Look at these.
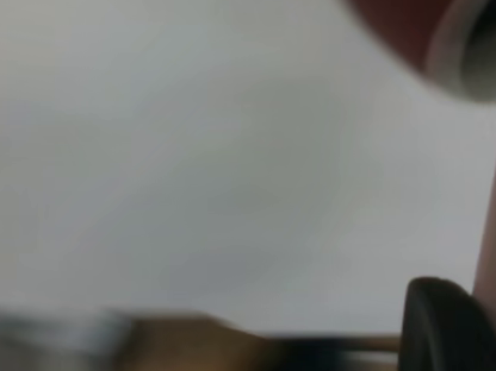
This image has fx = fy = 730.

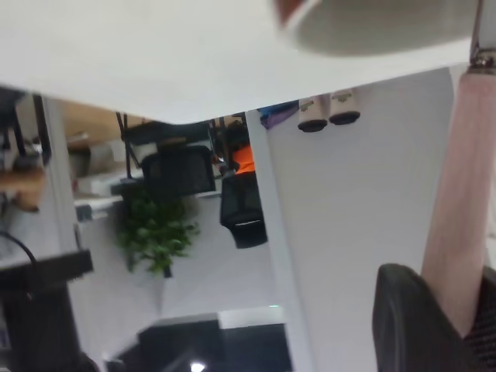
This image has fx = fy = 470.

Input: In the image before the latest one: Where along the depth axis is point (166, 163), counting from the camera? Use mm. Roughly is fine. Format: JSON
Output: {"answer_mm": 381}
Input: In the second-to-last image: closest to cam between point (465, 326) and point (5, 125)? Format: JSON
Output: {"answer": "point (465, 326)"}
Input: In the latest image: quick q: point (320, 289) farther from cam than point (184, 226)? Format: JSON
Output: {"answer": false}
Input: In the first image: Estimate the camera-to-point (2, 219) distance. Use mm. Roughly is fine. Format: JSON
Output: {"answer_mm": 365}
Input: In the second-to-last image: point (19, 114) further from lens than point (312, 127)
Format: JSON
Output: {"answer": false}
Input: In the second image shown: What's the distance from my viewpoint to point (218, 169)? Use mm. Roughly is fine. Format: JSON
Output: {"answer_mm": 3098}
